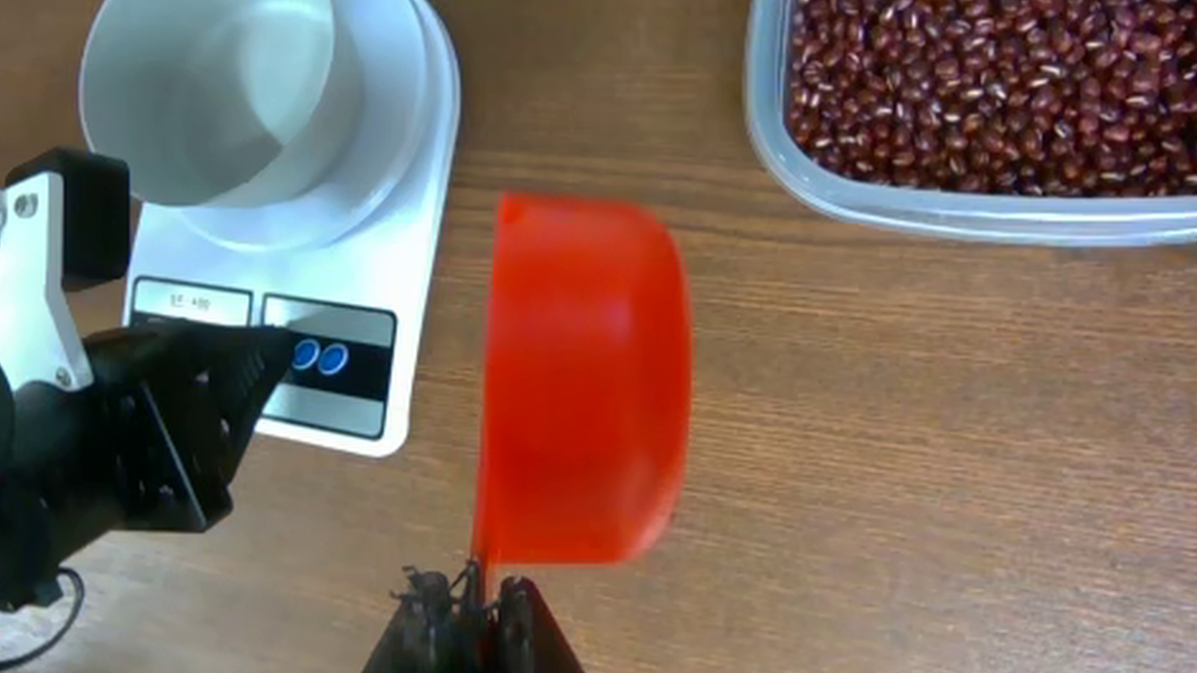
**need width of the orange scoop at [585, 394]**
24 mm

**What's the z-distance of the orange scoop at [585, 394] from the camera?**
94 mm

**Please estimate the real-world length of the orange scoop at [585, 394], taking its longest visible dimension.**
45 mm

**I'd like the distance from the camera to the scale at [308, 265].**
366 mm

